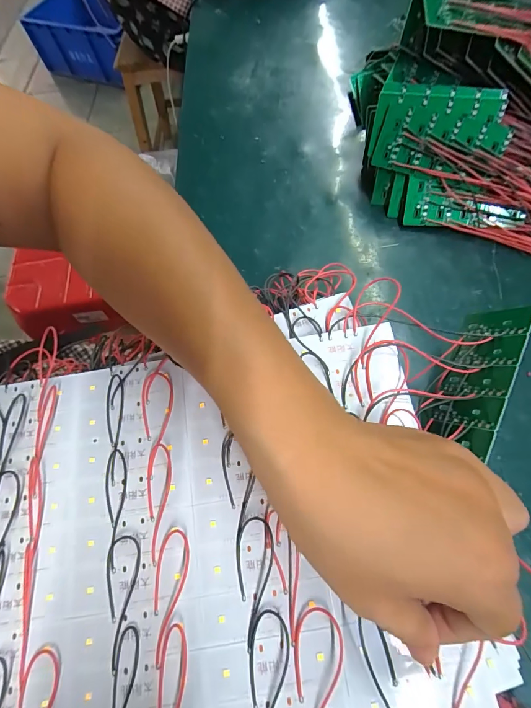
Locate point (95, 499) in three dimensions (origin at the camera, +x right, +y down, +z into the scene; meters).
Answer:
(-0.101, 0.086, 0.206)

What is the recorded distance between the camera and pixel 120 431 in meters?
0.219

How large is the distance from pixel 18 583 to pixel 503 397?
29.0 centimetres

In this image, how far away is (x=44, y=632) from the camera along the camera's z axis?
0.185 m

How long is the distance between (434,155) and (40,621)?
16.78 inches

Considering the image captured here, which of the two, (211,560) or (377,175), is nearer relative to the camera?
(211,560)

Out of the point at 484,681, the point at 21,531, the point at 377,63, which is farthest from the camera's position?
the point at 377,63

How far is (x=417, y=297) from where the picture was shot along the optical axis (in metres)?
0.298

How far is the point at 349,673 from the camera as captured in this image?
0.174 m

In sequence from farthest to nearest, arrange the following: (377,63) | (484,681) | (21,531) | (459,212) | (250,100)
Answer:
(250,100)
(377,63)
(459,212)
(21,531)
(484,681)

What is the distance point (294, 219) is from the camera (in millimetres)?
341

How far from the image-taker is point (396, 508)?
13.2 centimetres

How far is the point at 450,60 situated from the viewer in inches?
11.79

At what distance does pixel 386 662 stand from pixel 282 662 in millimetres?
53

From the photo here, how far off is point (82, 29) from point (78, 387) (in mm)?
2062

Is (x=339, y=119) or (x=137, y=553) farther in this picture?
(x=339, y=119)

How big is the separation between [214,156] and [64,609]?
1.402 feet

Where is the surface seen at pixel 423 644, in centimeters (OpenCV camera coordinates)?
(7.2, 13.2, 15.8)

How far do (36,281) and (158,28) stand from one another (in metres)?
0.765

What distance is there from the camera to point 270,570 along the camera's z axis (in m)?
0.190

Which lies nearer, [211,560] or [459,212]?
[211,560]

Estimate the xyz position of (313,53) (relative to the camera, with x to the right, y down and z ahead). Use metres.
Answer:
(0.062, -0.394, 0.459)

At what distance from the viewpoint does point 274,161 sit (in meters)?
0.380
